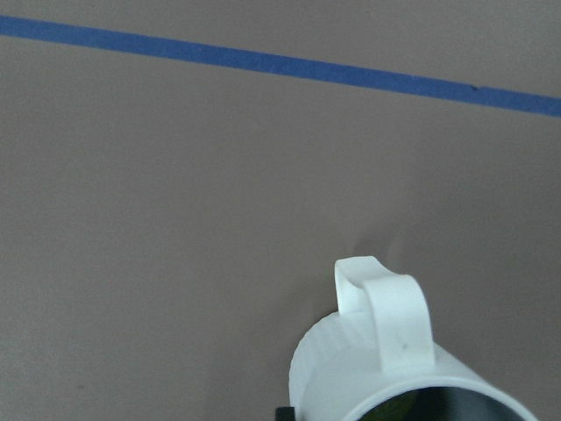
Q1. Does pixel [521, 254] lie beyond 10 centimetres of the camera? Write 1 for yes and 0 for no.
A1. 1

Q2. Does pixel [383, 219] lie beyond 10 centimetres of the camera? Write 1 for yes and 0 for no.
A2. 1

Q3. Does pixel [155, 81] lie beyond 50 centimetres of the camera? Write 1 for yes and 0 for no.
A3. 0

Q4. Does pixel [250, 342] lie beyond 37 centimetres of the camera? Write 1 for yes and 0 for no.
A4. 0

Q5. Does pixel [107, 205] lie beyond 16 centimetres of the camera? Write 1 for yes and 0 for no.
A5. 1

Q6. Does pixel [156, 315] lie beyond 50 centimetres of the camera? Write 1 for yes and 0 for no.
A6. 0

